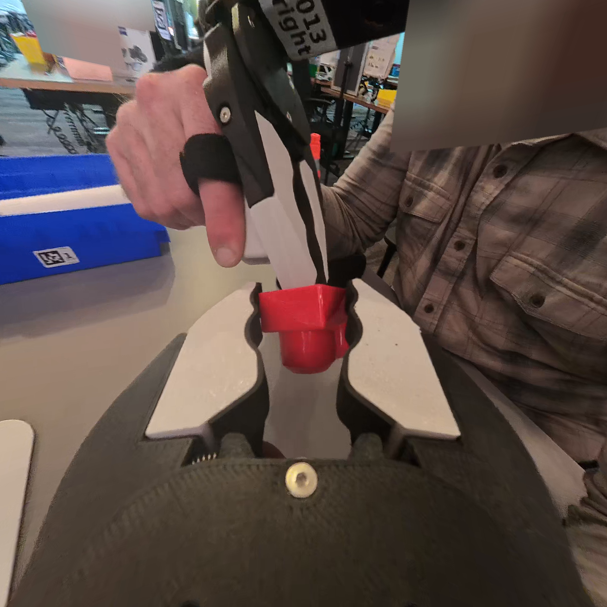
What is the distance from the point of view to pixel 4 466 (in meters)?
0.219

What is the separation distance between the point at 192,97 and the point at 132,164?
53 mm

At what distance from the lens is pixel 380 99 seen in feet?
7.570

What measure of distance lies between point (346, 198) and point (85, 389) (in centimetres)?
41.5

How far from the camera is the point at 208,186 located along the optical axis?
12.5 centimetres

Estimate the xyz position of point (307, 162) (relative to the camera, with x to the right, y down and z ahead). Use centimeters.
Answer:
(0.2, -9.0, 16.3)

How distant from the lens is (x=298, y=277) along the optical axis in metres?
0.127

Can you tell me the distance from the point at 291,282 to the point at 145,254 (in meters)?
0.403

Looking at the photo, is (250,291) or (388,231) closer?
(250,291)

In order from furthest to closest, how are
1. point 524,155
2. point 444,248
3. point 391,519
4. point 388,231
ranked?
point 388,231 → point 444,248 → point 524,155 → point 391,519

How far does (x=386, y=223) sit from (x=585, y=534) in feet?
1.267

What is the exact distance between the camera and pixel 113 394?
275mm

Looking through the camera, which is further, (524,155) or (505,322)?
(505,322)

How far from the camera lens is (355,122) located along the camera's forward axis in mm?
3906

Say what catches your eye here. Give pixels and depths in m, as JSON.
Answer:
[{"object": "red block", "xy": [300, 315], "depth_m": 0.116}, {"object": "blue bin", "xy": [75, 236], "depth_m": 0.356}]

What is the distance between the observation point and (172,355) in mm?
82

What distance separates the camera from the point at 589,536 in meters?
0.184

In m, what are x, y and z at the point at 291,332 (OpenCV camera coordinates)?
(-0.005, 0.014, 0.120)
